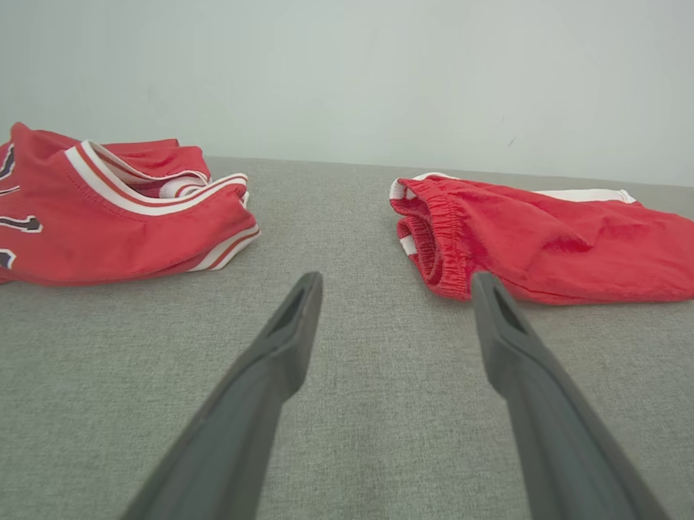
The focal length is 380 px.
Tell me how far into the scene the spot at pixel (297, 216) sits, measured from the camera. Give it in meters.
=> Estimated at 0.335 meters.
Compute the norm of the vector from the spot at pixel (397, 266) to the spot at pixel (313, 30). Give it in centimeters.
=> Roughly 41.7 centimeters in a straight line.
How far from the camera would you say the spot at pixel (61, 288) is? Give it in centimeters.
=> The spot at pixel (61, 288) sits about 26.1 centimeters away.
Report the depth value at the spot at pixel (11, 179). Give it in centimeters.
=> The camera is 26.8 centimeters from the spot at pixel (11, 179).
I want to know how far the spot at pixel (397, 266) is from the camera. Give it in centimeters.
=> 28.2 centimeters.
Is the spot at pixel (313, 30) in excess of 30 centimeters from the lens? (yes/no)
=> Yes.
